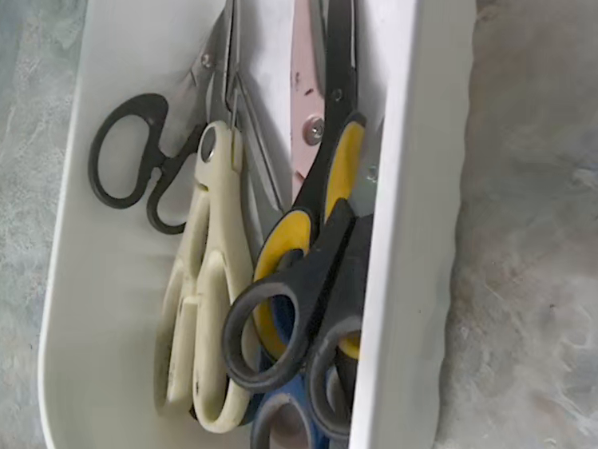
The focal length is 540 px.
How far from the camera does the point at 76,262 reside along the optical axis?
0.229 m

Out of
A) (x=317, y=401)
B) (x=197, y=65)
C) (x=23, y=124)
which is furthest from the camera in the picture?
(x=23, y=124)

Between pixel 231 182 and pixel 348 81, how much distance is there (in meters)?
0.067

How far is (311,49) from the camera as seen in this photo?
0.227 metres

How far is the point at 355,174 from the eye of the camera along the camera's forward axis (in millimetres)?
192

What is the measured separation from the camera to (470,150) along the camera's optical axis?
0.185 metres

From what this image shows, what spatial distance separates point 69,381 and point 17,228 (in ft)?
0.744

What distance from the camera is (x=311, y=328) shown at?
0.171 metres

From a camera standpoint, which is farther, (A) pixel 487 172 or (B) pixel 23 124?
(B) pixel 23 124

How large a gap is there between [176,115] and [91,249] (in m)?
0.068

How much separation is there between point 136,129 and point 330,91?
0.303 ft

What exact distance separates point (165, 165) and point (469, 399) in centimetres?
16.0

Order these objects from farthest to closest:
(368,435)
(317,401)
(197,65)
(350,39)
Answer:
(197,65)
(350,39)
(317,401)
(368,435)

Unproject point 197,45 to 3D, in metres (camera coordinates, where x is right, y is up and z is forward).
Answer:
(-0.047, 0.079, 0.258)

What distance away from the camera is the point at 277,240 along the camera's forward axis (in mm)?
200

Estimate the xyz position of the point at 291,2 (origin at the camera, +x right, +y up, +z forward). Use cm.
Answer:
(-0.2, 9.6, 24.9)

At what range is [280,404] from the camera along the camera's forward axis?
0.652 ft

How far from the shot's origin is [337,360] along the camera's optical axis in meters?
0.168

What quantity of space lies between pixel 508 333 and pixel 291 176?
0.357 ft

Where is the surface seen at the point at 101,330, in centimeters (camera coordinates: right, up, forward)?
(-8.1, -4.1, 23.2)

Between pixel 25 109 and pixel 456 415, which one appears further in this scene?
pixel 25 109

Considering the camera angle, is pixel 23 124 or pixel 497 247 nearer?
pixel 497 247

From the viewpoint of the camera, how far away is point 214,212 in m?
0.231
